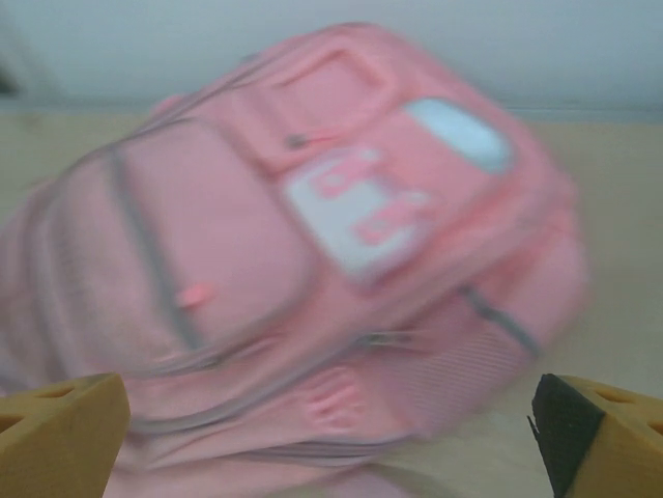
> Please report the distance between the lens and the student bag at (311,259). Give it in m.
0.272 metres
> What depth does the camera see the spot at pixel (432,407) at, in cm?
24.0 centimetres
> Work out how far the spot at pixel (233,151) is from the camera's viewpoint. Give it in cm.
33.2 centimetres
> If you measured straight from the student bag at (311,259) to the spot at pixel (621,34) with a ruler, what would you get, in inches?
16.3 inches
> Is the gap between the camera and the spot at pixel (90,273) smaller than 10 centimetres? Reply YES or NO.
NO
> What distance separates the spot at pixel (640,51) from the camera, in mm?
429 millimetres
